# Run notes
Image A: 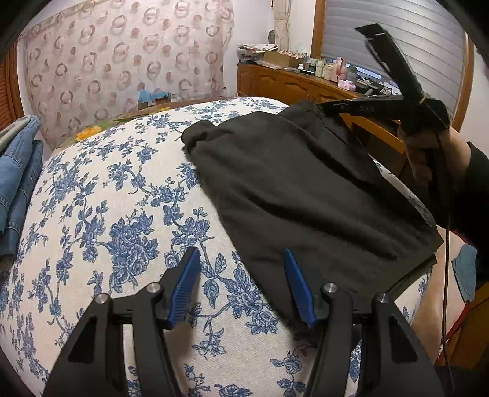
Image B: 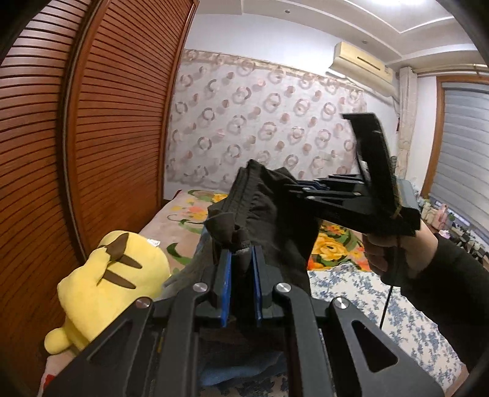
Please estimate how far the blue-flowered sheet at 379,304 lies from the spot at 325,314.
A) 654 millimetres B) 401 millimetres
B
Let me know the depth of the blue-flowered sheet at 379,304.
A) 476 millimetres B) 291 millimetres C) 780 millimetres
B
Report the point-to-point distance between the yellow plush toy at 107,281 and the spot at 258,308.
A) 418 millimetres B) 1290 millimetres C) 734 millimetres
A
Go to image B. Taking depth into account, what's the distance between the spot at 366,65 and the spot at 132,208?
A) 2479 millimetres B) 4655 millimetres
A
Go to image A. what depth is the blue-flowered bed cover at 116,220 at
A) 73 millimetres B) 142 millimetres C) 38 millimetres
B
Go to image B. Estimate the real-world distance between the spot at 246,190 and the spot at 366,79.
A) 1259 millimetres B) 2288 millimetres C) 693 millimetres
B
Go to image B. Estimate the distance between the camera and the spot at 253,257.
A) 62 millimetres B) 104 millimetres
B
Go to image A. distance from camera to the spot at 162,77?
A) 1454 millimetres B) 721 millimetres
A
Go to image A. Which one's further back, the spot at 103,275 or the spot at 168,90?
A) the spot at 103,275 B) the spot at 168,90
B
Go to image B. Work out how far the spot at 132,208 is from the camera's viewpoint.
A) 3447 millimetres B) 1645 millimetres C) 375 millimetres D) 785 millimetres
D
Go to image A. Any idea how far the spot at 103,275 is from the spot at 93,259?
19 millimetres
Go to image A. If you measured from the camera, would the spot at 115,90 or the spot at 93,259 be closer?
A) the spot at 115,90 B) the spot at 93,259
B
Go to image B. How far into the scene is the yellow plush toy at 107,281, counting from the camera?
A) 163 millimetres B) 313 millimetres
B
